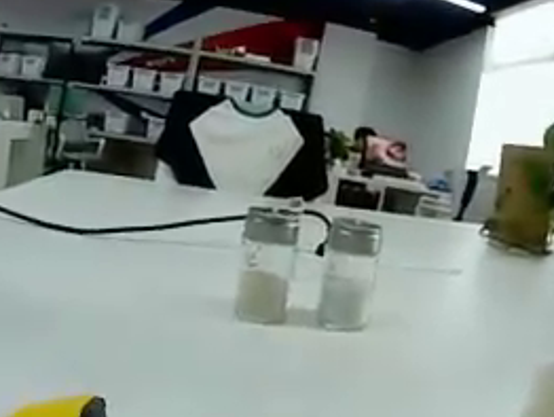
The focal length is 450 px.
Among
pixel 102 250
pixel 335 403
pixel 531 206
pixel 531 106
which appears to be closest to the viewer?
pixel 335 403

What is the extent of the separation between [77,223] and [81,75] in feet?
11.044

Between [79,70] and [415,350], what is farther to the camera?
[79,70]

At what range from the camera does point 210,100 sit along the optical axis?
1228 millimetres

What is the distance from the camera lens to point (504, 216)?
3.235ft

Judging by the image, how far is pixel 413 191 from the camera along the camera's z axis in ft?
10.489

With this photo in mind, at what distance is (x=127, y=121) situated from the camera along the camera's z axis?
15.967ft

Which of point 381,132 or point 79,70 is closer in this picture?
point 79,70

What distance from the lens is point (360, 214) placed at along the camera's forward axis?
1.136m

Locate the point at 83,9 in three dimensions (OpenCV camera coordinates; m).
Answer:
(-2.371, -2.291, 4.566)

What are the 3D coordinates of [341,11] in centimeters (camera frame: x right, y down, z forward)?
(71.4, -236.5, 496.7)

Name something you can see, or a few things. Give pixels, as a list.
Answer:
- black cable [119, 229]

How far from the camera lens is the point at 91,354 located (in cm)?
25.5

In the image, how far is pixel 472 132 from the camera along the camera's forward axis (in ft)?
13.258

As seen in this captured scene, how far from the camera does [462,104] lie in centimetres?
424.4

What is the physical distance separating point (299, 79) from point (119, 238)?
4.739 metres

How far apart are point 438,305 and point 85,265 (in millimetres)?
372

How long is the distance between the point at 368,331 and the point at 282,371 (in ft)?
0.373
